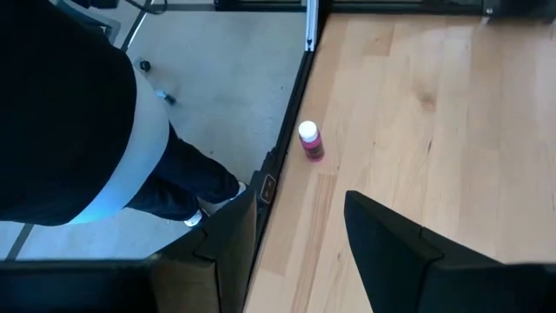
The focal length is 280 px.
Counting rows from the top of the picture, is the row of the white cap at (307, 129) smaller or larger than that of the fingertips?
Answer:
smaller
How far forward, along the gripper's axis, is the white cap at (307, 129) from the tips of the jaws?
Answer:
314 millimeters
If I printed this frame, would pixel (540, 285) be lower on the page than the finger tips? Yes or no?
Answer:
yes
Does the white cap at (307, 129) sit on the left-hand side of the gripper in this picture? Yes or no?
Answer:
no
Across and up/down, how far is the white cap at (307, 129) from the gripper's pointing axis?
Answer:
right: 36 millimeters and down: 59 millimeters
